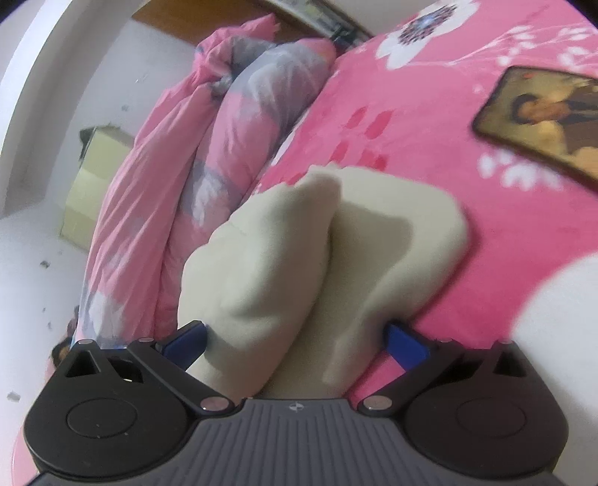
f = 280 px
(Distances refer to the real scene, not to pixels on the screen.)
### how far point (156, 141) from point (365, 176)
Answer in a sentence.
A straight line from point (156, 141) to point (365, 176) would be 58.7 centimetres long.

### how far point (470, 325) from point (366, 133)
Answer in a sentence.
A straight line from point (470, 325) to point (366, 133) would be 26.2 centimetres long.

### how far point (460, 451) from point (194, 330)
Answer in a sentence.
A straight line from point (460, 451) to point (194, 330) would be 10.8 centimetres long.

### Need depth of point (365, 176) from the camera. Answer in a sentence.
The z-distance from the camera to point (365, 176) is 16.9 centimetres.

### Which one is more distant from the lens: point (460, 451) or point (156, 141)? Answer in a sentence.
Checking point (460, 451) against point (156, 141), the farther from the camera turns out to be point (156, 141).

### Let me know the depth of point (470, 325). Answer in a sentence.
From where the picture was taken, point (470, 325) is about 10.7 centimetres away.

### For point (174, 162) and point (194, 330), which is farther from the camera? Answer in a sentence.
Given point (174, 162) and point (194, 330), the farther one from the lens is point (174, 162).

